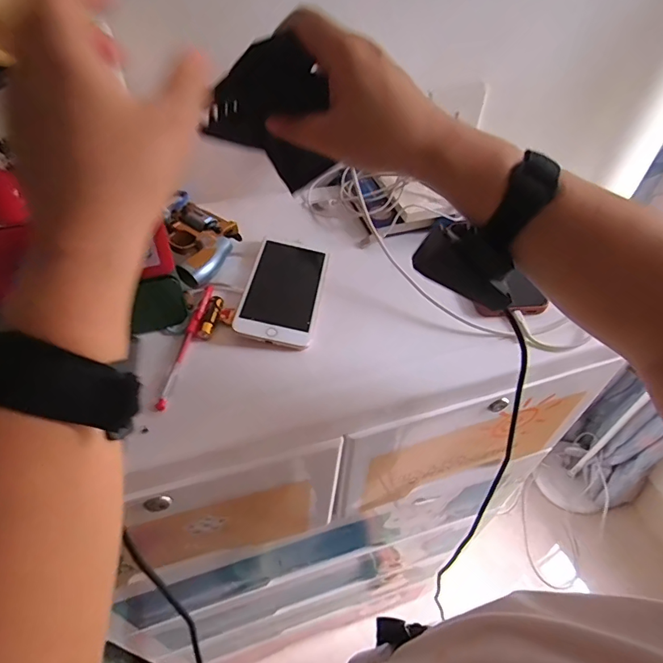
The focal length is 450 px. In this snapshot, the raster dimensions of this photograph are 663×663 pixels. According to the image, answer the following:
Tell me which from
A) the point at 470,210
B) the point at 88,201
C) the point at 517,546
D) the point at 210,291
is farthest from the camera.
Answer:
the point at 517,546

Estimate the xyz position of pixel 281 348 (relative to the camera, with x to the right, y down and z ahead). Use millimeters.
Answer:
(-48, 16, 427)

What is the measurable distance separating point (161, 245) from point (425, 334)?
0.260m

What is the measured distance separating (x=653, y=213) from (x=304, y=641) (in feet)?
4.160

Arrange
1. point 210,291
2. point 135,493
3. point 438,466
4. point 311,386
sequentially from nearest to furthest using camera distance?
point 135,493 < point 311,386 < point 210,291 < point 438,466

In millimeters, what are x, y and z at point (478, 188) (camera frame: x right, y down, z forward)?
(89, -86, 272)

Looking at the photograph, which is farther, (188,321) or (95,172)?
(188,321)

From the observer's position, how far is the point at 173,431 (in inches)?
14.68

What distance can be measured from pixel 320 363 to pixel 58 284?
0.879ft

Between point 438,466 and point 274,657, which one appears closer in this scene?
point 438,466

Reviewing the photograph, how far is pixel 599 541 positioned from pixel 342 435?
1.459 meters

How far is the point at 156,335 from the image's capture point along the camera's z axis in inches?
17.05

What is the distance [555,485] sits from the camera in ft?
4.931

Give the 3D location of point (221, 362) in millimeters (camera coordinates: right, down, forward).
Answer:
(-100, 28, 409)

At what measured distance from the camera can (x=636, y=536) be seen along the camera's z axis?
1430 mm

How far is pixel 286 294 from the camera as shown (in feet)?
1.523

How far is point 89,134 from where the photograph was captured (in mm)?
193

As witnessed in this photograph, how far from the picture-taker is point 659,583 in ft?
4.538

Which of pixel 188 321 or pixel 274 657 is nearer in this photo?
pixel 188 321

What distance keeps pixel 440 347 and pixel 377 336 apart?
6.2 centimetres

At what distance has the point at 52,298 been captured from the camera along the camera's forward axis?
0.184 metres

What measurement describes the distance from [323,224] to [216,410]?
0.289 metres

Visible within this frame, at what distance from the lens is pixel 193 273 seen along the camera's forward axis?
1.486 ft
